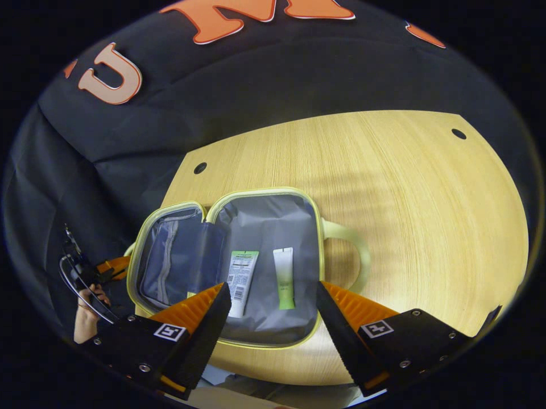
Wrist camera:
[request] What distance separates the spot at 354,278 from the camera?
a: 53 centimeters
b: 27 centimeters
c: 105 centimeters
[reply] b: 27 centimeters
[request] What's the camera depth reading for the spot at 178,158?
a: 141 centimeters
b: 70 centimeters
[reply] b: 70 centimeters
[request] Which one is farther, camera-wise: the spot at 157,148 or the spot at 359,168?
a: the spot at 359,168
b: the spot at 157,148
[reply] b: the spot at 157,148
